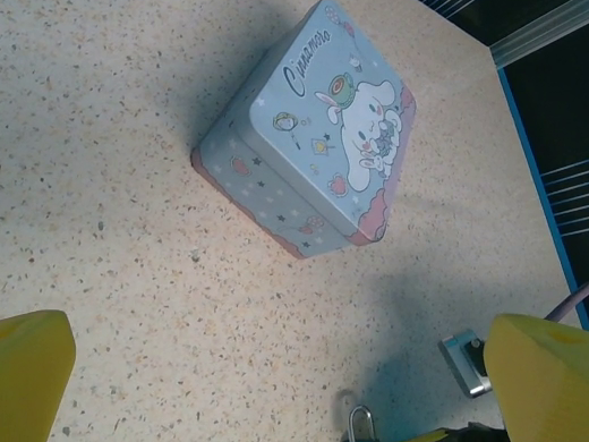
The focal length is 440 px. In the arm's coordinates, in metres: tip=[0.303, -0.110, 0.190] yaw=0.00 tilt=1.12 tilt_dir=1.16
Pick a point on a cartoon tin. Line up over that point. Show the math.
Cartoon tin: at (312, 122)
Going straight down, the gripper lands at: (49, 373)
Offset right in the picture: about 0.109 m
Offset up in the picture: about 0.156 m
Picture right, in the arm's axes = (cos(yaw), sin(yaw)) = (cos(0.00), sin(0.00)) = (1.000, 0.000)
Picture up, in the arm's axes = (-sin(yaw), cos(yaw)) = (0.000, 1.000)
Move = offset right * picture right + offset up * picture up = 0.109 * (1.000, 0.000) + 0.156 * (0.000, 1.000) = (0.109, 0.156) m
New position = tip + move = (0.303, -0.110) + (0.109, 0.156) = (0.412, 0.046) m
Length of the move = sqrt(0.109^2 + 0.156^2) = 0.190 m
Lined up already (within 0.02 m)? 0.190 >= 0.02, so no
